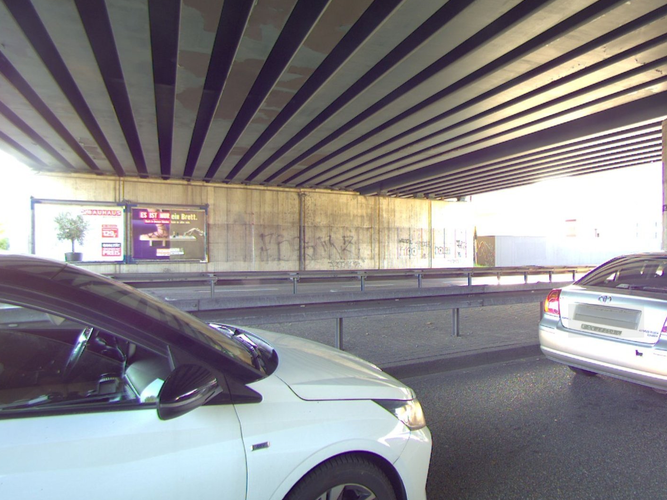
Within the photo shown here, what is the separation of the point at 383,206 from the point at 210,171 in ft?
36.2

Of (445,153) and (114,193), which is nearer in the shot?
(445,153)

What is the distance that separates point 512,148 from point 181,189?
16288mm

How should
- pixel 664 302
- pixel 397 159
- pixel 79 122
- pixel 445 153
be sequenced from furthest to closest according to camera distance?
pixel 397 159
pixel 445 153
pixel 79 122
pixel 664 302

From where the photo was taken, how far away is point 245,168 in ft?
77.2

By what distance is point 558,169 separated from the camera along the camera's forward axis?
24.1 meters

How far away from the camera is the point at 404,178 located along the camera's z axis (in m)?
28.0

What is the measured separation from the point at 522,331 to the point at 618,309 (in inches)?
113

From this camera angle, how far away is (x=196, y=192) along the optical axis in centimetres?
2494

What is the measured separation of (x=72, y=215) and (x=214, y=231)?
653 cm

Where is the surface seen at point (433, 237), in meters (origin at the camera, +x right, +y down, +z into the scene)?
(7.04, -0.88, 32.50)

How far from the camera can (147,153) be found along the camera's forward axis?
63.9 ft

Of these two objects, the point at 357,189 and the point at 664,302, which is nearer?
the point at 664,302

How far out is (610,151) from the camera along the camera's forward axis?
19.0m

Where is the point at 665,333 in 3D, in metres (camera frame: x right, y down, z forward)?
(2.82, 0.68, 3.84)

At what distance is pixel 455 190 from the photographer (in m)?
32.9

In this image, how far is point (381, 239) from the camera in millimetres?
30433

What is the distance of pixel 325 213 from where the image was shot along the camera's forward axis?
28.5 metres

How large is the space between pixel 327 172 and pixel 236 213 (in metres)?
5.52

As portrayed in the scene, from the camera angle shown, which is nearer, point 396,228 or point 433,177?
point 433,177

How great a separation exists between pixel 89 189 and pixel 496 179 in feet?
71.4

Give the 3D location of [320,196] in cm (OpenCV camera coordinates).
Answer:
(-77, -311, 2830)

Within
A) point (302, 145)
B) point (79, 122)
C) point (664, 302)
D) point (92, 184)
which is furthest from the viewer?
point (92, 184)
